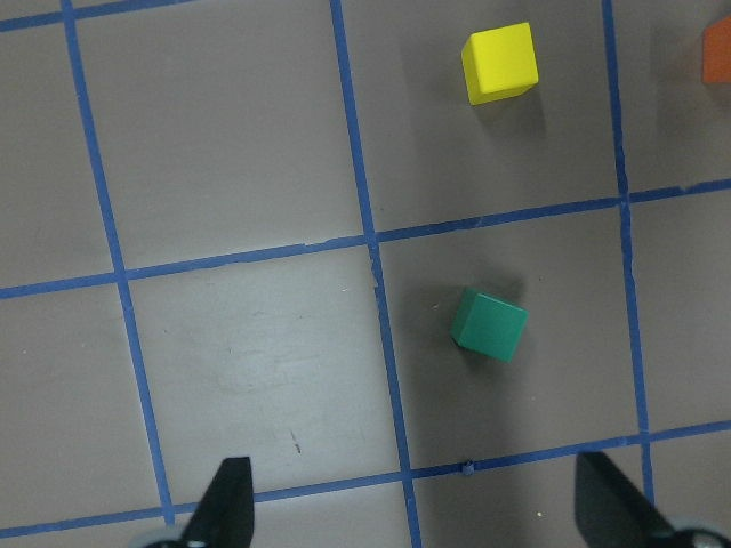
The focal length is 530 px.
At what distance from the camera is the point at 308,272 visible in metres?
0.500

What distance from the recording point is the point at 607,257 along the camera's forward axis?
1.657 ft

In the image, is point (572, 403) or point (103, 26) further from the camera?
point (572, 403)

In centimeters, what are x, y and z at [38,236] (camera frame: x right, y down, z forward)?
(-30.6, -3.7, 49.1)

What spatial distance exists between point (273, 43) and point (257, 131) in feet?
0.259

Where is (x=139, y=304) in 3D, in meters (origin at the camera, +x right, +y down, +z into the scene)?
(-0.216, 0.026, 0.500)

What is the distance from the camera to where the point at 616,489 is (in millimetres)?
122

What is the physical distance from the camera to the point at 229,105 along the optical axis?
48.1 centimetres

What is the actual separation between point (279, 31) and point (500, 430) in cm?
43.0

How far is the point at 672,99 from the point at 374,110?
0.277 m

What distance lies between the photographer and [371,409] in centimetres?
51.7

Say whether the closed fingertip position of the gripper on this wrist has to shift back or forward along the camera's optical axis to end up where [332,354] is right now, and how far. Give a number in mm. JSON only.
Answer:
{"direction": "forward", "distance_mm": 349}

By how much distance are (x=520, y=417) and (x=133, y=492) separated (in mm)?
388

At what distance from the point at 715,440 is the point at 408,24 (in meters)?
0.504

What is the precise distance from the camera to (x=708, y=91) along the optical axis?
0.490m

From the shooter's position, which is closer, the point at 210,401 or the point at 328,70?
the point at 328,70

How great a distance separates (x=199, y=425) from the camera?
51.4 cm

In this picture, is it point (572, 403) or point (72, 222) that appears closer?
point (72, 222)

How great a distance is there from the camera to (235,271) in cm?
49.8

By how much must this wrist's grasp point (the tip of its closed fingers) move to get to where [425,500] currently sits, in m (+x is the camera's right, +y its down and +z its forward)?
(0.044, 0.167, 0.369)

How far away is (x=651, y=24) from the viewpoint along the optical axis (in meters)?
0.482

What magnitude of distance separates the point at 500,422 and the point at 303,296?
230 millimetres

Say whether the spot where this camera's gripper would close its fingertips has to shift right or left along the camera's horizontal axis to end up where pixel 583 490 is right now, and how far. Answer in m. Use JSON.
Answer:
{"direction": "right", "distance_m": 0.044}

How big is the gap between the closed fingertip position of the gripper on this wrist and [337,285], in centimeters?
34.7

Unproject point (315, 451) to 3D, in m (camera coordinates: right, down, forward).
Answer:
(-0.052, 0.172, 0.520)
